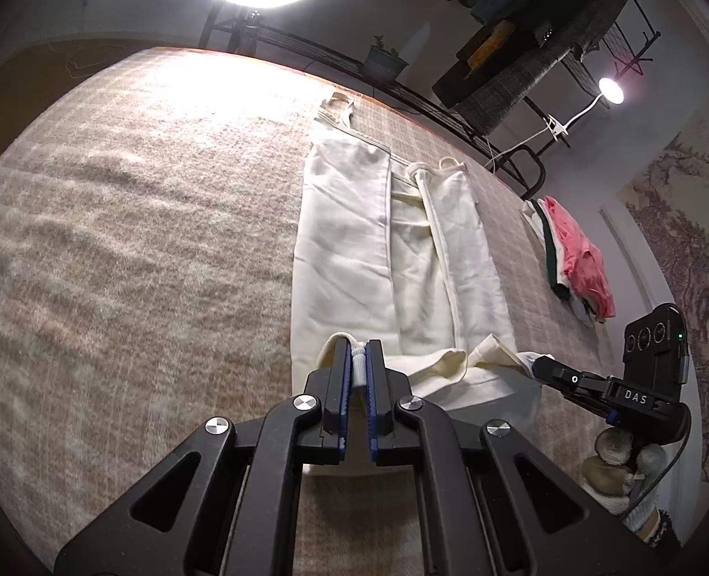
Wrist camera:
the black metal rack located at <401, 91> to the plaid table cover located at <149, 243> dist: 42.4 inches
the plaid table cover located at <149, 243> camera distance: 5.6 inches
estimated depth of the black metal rack located at <401, 91>: 34.4 inches
the spot at <422, 277> distance from lens: 9.0 inches
true distance the spot at <215, 389> to the cream strappy garment located at <392, 261>: 6.3 inches
the cream strappy garment located at <392, 261> z-depth: 8.8 inches
